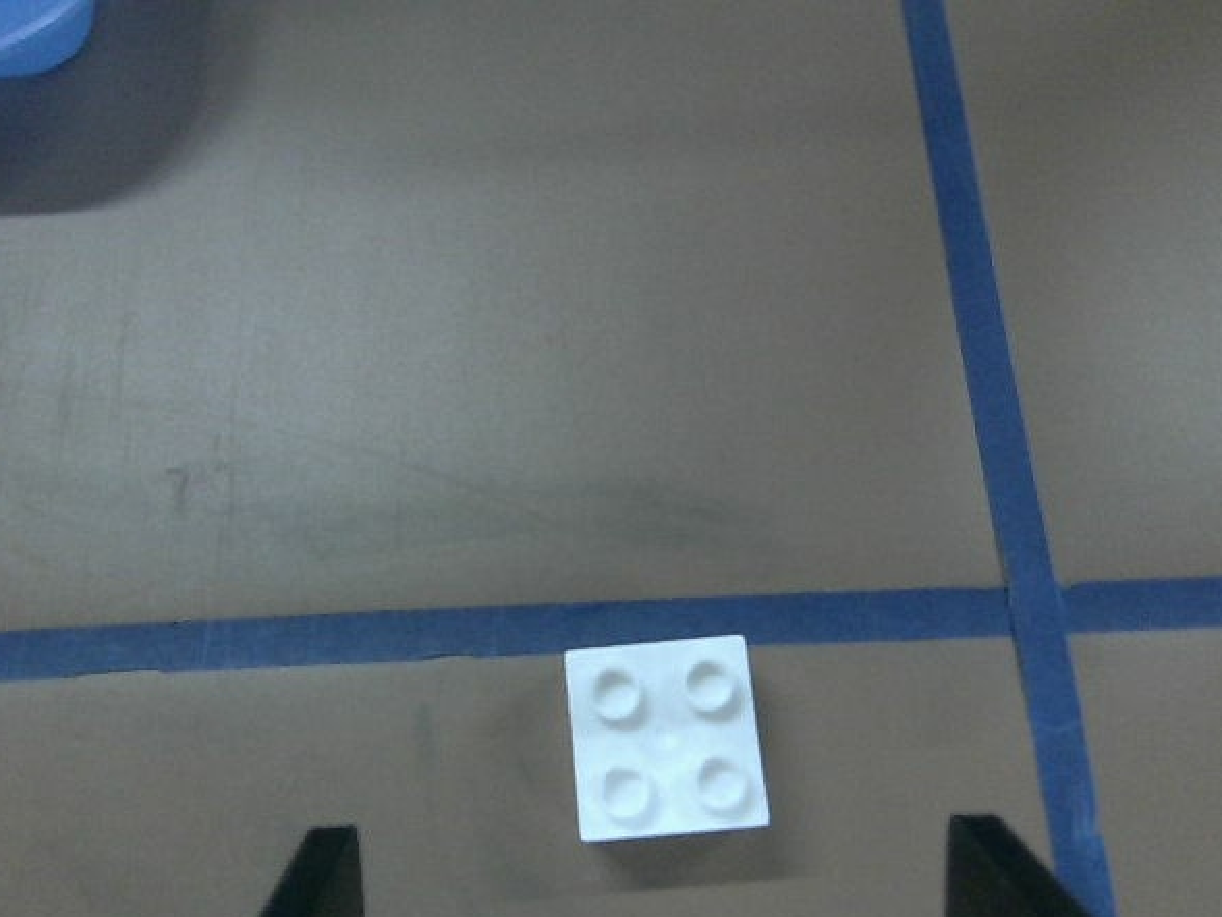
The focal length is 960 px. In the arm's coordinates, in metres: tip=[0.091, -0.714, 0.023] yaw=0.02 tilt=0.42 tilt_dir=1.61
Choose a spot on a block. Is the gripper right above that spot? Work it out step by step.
Block: at (667, 735)
Going straight down, the gripper lands at: (644, 849)
Offset right in the picture ≈ 0.003 m
Offset up in the picture ≈ 0.019 m
Picture right, in the arm's axes = (cos(yaw), sin(yaw)) = (cos(0.02), sin(0.02)) = (1.000, 0.020)
Picture up, in the arm's axes = (-sin(yaw), cos(yaw)) = (-0.020, 1.000)
Move = offset right × picture right + offset up × picture up = 0.003 × (1.000, 0.020) + 0.019 × (-0.020, 1.000) = (0.003, 0.019) m
Target = tip + move = (0.091, -0.714) + (0.003, 0.019) = (0.094, -0.695) m
Length of the move = √(0.003² + 0.019²) = 0.019 m
Lined up (within 0.02 m)? 0.019 < 0.02, so yes
